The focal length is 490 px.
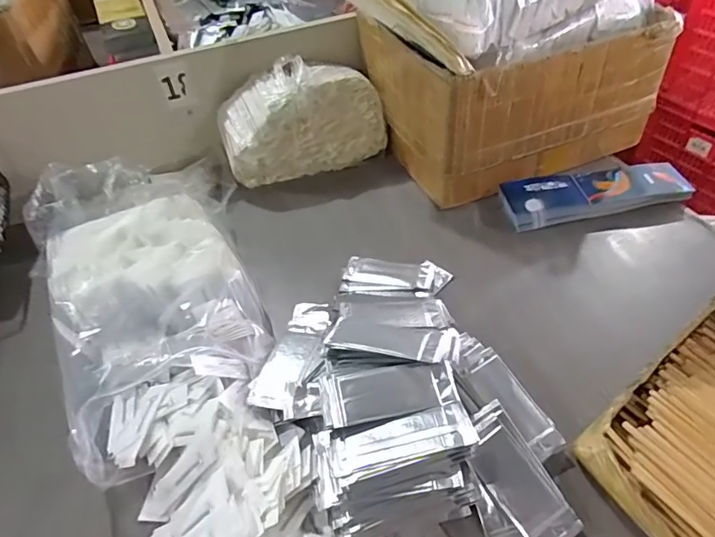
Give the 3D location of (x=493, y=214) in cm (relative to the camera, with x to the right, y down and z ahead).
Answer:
(21.1, -8.3, 74.4)

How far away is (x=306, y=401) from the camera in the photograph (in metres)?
0.487

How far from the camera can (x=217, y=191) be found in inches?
32.42

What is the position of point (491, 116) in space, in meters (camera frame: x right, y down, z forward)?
(0.184, -0.208, 0.656)

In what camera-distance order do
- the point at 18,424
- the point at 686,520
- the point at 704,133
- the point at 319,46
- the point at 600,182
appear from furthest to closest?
1. the point at 704,133
2. the point at 319,46
3. the point at 600,182
4. the point at 18,424
5. the point at 686,520

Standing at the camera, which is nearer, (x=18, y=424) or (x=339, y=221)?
(x=18, y=424)

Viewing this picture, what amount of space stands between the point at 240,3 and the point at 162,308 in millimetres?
971

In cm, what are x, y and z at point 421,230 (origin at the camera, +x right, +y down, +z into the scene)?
(9.7, -5.7, 73.0)

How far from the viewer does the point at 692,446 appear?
0.401m

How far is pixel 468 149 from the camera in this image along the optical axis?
68.0cm

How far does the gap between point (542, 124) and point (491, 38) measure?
152 millimetres

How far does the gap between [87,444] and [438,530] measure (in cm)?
32.8

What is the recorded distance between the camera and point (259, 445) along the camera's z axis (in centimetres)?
45.5

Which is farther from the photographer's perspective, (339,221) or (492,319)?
(339,221)

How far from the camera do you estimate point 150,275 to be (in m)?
0.574

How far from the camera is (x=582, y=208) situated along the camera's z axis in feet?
2.282

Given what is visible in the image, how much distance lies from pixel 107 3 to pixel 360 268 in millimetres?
756

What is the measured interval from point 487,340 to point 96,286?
46.3 centimetres

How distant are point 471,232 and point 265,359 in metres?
0.364

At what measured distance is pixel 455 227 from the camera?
734 millimetres

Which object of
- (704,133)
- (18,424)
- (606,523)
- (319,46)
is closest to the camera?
(606,523)

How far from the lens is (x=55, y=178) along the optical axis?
2.336 ft

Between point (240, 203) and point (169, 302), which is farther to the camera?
point (240, 203)
